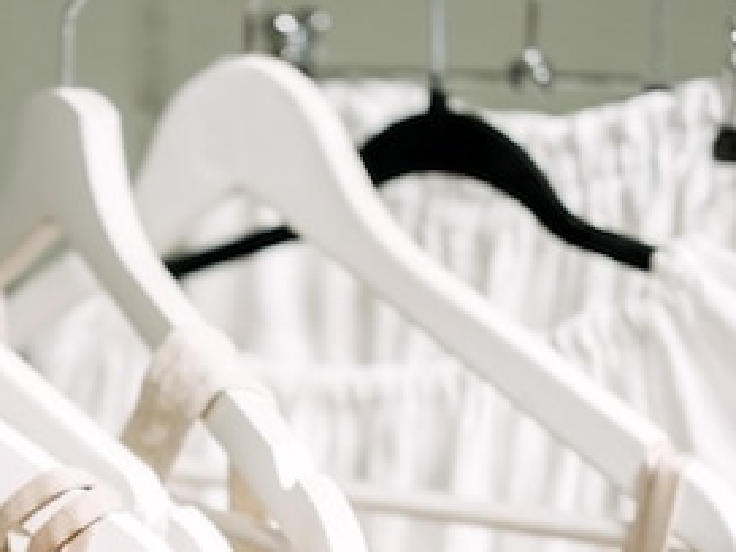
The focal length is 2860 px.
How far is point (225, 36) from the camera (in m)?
1.60
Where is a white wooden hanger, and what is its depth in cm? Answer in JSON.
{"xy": [358, 234], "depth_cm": 129.6}
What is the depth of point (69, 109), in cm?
126.4
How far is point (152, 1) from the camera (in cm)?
156.0
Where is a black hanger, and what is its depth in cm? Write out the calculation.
Pixel: (455, 158)
Edge pixels: (169, 266), (650, 244)
Apparent size = sqrt((650 - 169)**2 + (266 - 244)**2) = 482 px
Actual size ~ 23.9 cm
Distance = focal length * actual size / apparent size = 2860 * 23.9 / 482 = 141.8 cm
